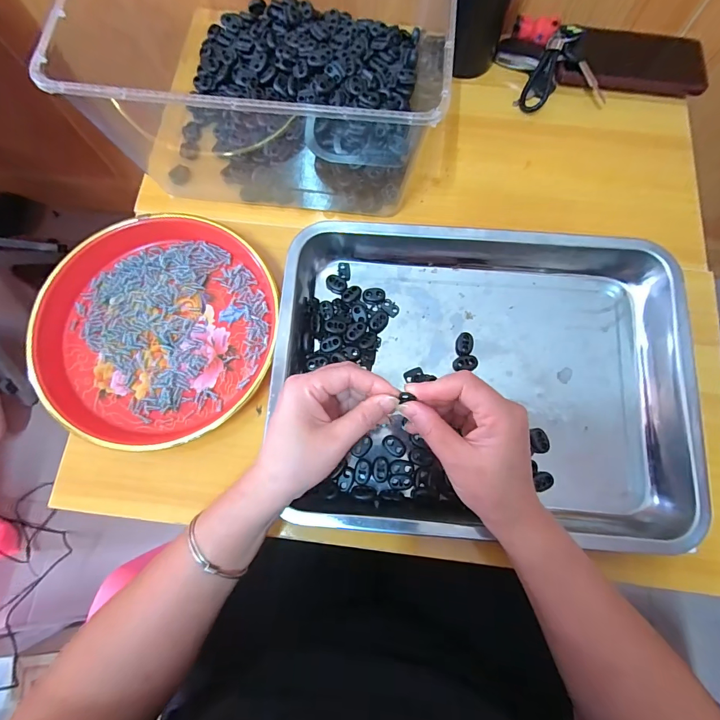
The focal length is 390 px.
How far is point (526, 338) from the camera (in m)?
0.33
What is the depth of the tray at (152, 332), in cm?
37.1
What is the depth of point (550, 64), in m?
0.44
